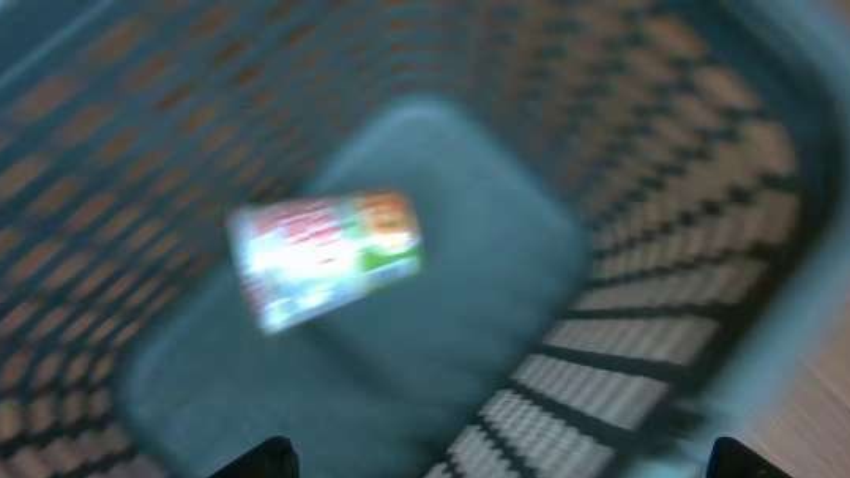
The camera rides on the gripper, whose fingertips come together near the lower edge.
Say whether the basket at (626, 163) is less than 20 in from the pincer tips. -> Yes.
